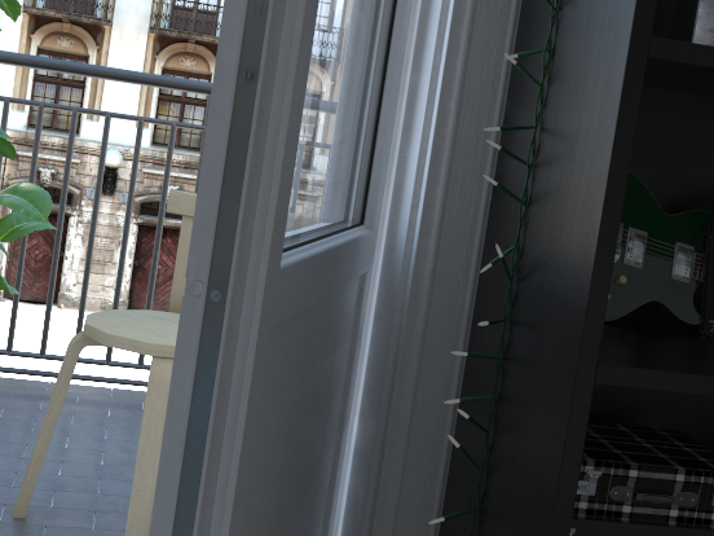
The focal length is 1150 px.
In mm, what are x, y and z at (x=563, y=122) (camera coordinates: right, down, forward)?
(210, -148, 1155)

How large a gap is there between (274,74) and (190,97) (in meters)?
23.0

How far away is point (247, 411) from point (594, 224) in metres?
0.36

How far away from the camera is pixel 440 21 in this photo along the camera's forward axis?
1371mm

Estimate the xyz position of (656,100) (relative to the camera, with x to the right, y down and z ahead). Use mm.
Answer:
(364, -203, 1377)

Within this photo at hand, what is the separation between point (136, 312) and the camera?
264 cm

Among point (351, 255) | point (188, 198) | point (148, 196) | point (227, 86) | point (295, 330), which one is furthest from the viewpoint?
point (148, 196)

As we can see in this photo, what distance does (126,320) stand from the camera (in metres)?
2.53

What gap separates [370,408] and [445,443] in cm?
11

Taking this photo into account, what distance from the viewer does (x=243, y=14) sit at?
0.92 meters

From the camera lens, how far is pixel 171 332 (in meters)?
2.48

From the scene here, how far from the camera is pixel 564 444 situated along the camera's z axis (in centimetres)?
106

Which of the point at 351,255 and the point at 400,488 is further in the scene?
the point at 400,488

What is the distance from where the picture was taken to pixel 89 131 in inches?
905

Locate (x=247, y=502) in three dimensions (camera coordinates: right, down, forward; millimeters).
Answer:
(-97, 207, 1034)

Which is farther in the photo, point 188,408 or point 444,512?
point 444,512

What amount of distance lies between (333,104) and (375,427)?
1.52 feet

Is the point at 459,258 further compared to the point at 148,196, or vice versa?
the point at 148,196

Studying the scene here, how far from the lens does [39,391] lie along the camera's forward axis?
3.49m

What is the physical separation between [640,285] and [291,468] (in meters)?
0.45

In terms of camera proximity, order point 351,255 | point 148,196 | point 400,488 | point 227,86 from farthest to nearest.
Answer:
point 148,196, point 400,488, point 351,255, point 227,86

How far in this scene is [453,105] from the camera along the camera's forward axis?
1.36 m

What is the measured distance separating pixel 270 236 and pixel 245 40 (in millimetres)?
160
